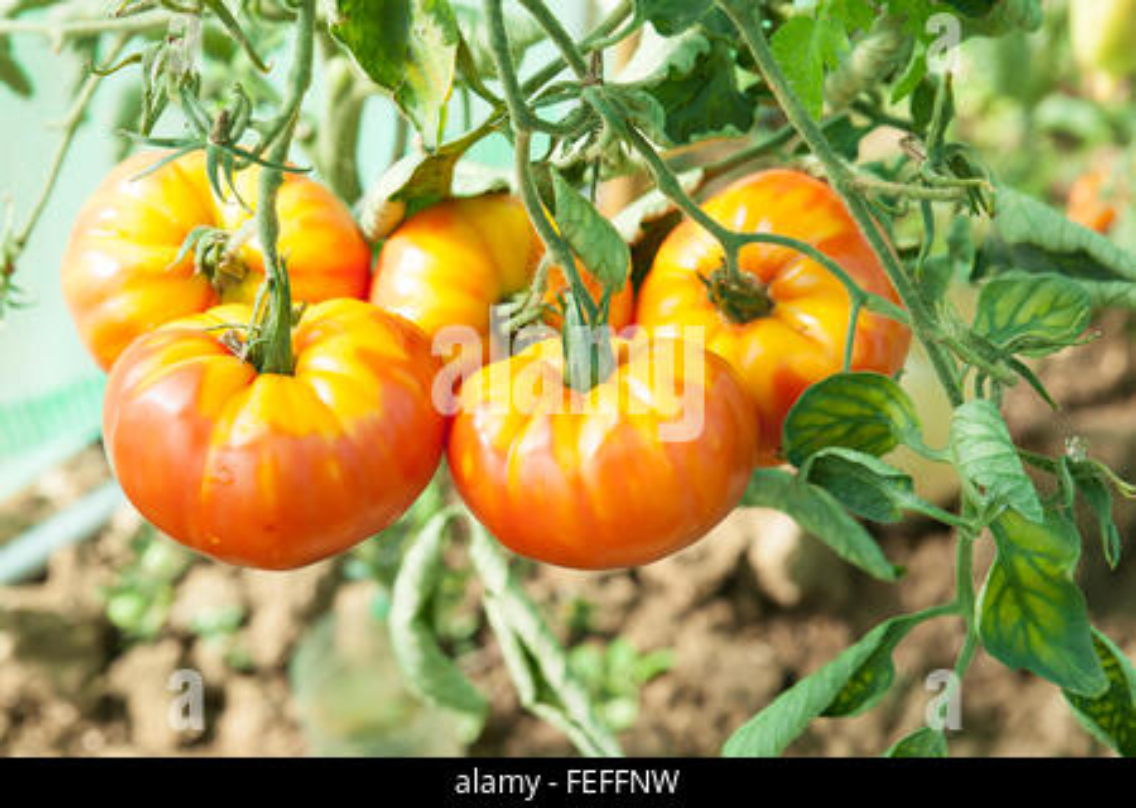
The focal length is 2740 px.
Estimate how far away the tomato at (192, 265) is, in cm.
70.0
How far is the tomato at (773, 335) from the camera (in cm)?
70.2
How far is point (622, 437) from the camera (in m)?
0.66
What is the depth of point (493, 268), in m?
0.71
